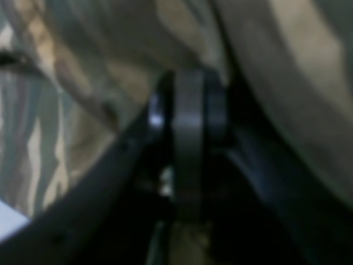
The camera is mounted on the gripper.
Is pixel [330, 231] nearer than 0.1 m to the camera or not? Yes.
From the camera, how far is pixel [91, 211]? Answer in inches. About 2.7 in.
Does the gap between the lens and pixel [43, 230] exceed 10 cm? No.
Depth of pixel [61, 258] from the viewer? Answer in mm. Around 56 mm.
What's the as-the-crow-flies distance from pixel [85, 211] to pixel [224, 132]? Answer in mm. Estimated: 39 mm.
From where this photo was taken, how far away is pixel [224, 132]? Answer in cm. 9.0 cm, roughly.
